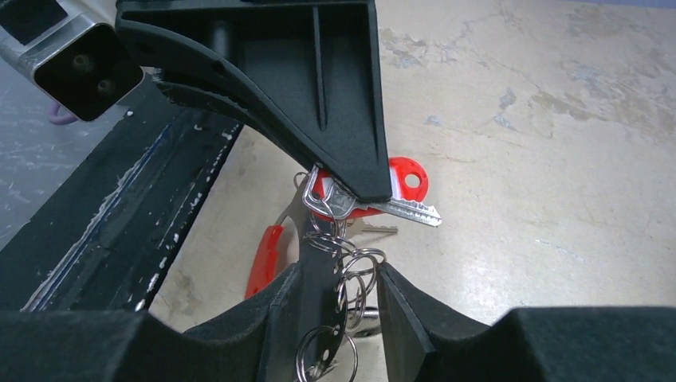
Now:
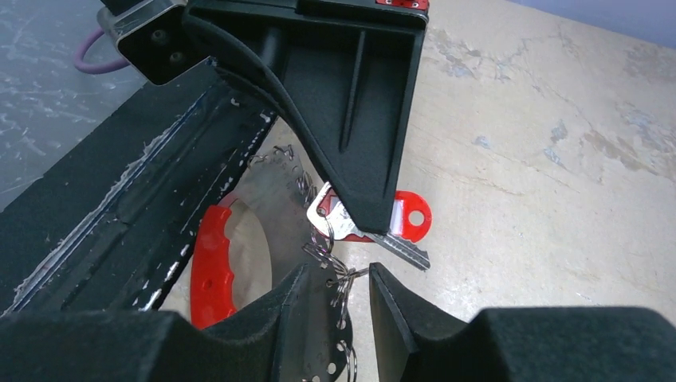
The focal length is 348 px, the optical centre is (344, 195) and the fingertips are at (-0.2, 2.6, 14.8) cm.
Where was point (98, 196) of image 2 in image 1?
[80, 229]
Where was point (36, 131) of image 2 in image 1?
[20, 184]
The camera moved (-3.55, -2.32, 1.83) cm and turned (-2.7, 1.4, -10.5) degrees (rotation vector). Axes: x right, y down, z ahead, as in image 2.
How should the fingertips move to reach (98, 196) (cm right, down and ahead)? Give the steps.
Match in image 1: (80, 229)
Lens distortion: small
With the camera's turn undone = (80, 229) rotated by (2.7, -1.4, 10.5) degrees = (66, 163)
Shift in y = 163 - 196 = -33 px
Pixels from centre = 163 - 195 = -32 px
Depth = (focal length · move down - pixels from centre · move ahead) / shift = (348 · (-2.32) - (-32) · 1.83) / (-33) = (-807.36 - (-58.56)) / (-33) = -748.8 / (-33) = 22.7 cm
Right of the camera ≈ -16.3 cm
Down from the camera ≈ 0.1 cm
From the fingertips = (right, down, depth) - fingertips = (-16.3, 0.1, 22.7) - (-0.2, 2.6, 14.8) = (-16.1, -2.5, 7.9) cm
If I closed now, would that point be between the fingertips? no
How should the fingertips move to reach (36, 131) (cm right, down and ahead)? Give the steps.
Match in image 1: (20, 184)
Lens distortion: small
With the camera's turn undone = (20, 184) rotated by (2.7, -1.4, 10.5) degrees = (11, 106)
Shift in x = 11 - 36 = -25 px
Pixels from centre = 11 - 344 = -333 px
Depth = (focal length · move right - pixels from centre · move ahead) / shift = (348 · (-3.55) - (-333) · 1.83) / (-25) = (-1235.4 - (-609.39)) / (-25) = -626.01 / (-25) = 25.0 cm
Right of the camera ≈ -22.5 cm
Down from the camera ≈ -4.7 cm
From the fingertips = (right, down, depth) - fingertips = (-22.5, -4.7, 25.0) - (-0.2, 2.6, 14.8) = (-22.3, -7.3, 10.2) cm
If I closed now, would that point be between the fingertips? no
